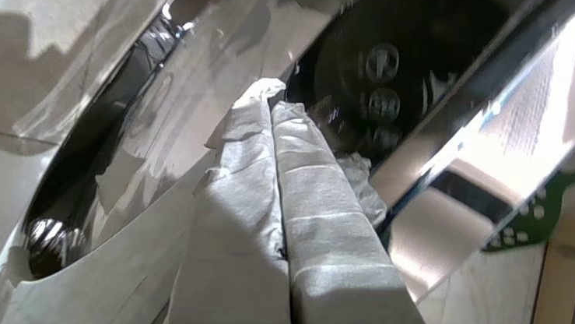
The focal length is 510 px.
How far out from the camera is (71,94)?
2.742 feet

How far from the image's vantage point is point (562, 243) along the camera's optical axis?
154.8 cm

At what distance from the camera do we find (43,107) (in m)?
0.814

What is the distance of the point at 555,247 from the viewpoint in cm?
155.6

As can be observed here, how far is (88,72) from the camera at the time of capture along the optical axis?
848 mm

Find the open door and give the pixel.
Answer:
[222, 47]

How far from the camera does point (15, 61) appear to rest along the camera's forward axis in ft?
2.575

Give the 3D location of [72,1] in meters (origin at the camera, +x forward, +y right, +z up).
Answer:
(0.825, -0.374, 0.279)

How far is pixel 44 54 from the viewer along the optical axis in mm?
807

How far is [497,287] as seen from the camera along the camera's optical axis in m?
1.468

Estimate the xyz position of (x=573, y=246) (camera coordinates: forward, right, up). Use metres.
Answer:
(1.530, 0.794, -0.234)
